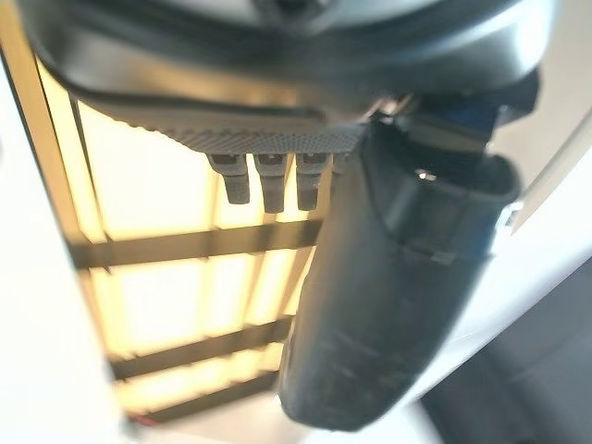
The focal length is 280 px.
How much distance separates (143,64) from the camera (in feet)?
0.13

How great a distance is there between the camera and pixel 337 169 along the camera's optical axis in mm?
96

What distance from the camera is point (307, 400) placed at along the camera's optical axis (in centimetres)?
7.5

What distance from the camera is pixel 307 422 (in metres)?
0.08

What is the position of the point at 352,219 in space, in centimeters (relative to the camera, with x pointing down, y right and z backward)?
(-0.3, 0.8, -5.2)

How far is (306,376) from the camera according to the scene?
0.234 ft

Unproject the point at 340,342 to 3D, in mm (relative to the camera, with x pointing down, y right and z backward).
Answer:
(24, 7, -62)

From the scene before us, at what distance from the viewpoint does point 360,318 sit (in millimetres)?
57

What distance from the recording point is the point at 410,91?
4.5 centimetres

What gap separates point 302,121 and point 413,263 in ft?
0.10

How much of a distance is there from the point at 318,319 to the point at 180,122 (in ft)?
0.16

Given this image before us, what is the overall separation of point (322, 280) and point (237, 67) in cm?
4.2

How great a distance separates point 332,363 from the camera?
65 mm

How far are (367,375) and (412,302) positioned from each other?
0.074 feet

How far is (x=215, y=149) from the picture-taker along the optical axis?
0.231 ft

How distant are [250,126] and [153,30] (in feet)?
0.06

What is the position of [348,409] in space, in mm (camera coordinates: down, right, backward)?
(44, 10, -71)

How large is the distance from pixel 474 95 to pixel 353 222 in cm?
2.9
